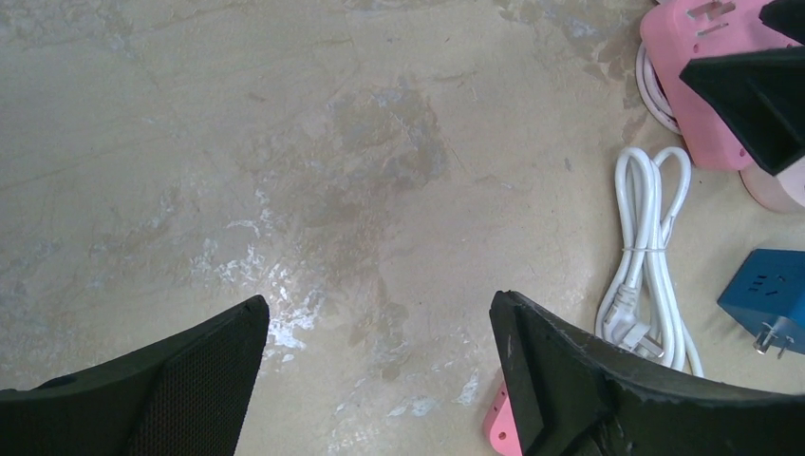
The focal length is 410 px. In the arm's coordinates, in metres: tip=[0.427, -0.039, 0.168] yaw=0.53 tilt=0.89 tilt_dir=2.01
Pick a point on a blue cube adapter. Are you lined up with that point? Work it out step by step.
Blue cube adapter: at (764, 294)
Where the gripper would land if lowered vertically: (372, 272)
Offset right in the image ≈ 0.302 m
Offset up in the image ≈ -0.016 m
Image right, in the arm's axes = (cos(yaw), sin(yaw)) = (cos(0.53), sin(0.53)) = (0.863, 0.506)
Image up, in the arm's axes = (-sin(yaw), cos(yaw)) = (-0.506, 0.863)
Move = offset right · image right + offset up · image up = 0.302 · (0.863, 0.506) + (-0.016) · (-0.506, 0.863) = (0.269, 0.139) m
Target = tip + move = (0.427, -0.039) + (0.269, 0.139) = (0.696, 0.100) m
Length of the move = √(0.269² + 0.139²) = 0.303 m
Lined up (within 0.02 m)? 0.303 ≥ 0.02, so no
